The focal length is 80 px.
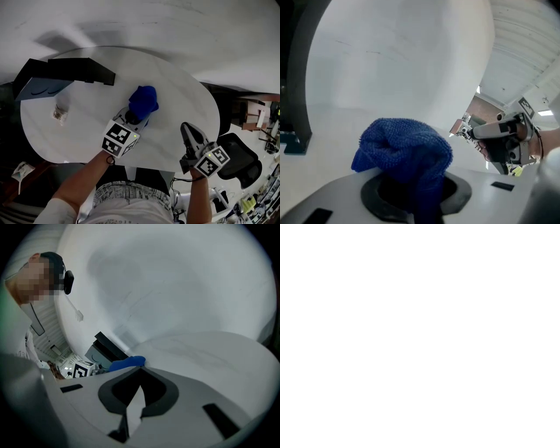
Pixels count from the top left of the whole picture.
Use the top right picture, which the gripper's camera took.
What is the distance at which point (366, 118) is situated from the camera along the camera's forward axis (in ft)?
0.637

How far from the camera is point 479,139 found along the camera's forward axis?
0.148m

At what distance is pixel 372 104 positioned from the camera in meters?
0.239

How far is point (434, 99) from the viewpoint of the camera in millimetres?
463

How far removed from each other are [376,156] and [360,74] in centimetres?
22.3

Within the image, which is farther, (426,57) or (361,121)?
(426,57)

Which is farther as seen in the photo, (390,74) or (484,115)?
(484,115)

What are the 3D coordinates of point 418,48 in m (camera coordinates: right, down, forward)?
(-0.002, -0.229, 0.262)

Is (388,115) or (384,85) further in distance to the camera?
(388,115)

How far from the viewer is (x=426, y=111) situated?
18.09 inches

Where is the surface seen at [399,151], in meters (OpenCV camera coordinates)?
(-0.016, 0.032, 0.061)

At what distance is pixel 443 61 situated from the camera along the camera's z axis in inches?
14.83

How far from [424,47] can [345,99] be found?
1.055ft

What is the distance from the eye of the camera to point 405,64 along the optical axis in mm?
262

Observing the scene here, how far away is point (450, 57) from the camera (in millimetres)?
398

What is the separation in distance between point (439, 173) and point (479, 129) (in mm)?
141

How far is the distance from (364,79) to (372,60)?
0.055 meters
